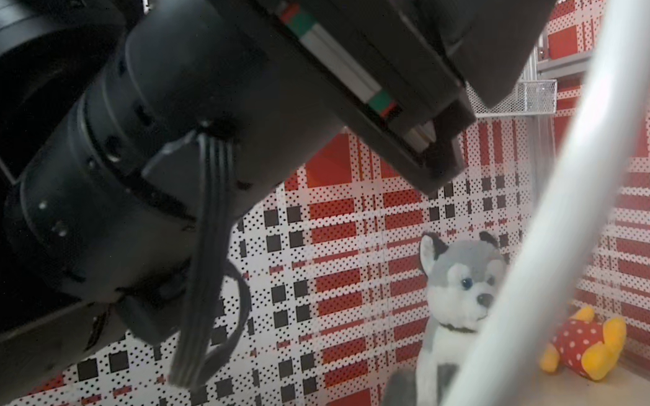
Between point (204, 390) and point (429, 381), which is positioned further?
point (204, 390)

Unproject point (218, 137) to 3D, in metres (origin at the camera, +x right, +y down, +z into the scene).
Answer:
(-0.025, -0.016, 0.112)

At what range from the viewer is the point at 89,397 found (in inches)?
23.64

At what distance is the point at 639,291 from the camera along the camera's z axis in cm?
57.8

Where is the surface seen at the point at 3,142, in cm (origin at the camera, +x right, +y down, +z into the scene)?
(-10.0, -2.0, 16.1)

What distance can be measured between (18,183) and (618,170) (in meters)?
0.167

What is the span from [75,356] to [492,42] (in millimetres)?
178

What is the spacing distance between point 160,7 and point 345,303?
23.31 inches

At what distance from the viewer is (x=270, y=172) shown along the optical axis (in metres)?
0.122

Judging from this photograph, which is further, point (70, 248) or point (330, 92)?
point (70, 248)

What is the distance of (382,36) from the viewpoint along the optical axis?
0.085 metres

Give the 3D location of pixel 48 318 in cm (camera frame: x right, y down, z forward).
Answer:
(-8.1, 3.2, 15.4)

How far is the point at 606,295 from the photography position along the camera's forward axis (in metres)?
0.641

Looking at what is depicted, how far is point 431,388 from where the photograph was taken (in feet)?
1.808

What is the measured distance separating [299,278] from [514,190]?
0.412 metres

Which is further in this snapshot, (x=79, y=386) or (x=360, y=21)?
(x=79, y=386)

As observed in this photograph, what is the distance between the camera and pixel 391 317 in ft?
2.250

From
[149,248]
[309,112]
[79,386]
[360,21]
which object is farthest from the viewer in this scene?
[79,386]

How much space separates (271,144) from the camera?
0.114 m

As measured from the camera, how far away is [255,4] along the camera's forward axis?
0.088m

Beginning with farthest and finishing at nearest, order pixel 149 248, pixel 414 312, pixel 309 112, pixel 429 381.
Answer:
pixel 414 312 → pixel 429 381 → pixel 149 248 → pixel 309 112

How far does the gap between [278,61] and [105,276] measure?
0.299 feet

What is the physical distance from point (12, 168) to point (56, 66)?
0.129ft
